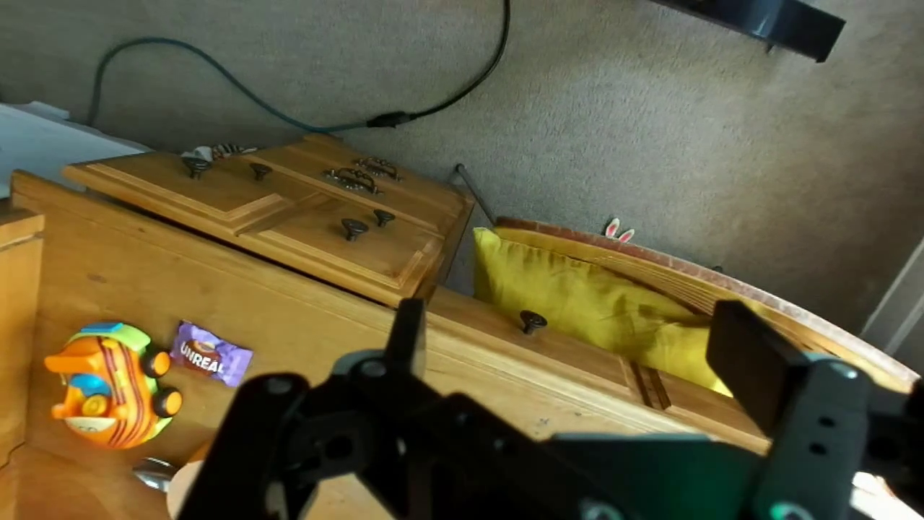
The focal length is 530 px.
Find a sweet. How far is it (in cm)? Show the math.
Location: (211, 354)
Edge pixels: (174, 338), (245, 371)
Span in pixels = √((245 - 174)² + (371 - 338)²) = 78 px
True span ≈ 7.2 cm
Distance from the camera = focal length · true span / span in pixels = 530 · 7.2 / 78 = 48.9 cm
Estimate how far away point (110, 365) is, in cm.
47.2
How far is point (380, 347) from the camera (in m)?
0.488
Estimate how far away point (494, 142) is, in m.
1.151
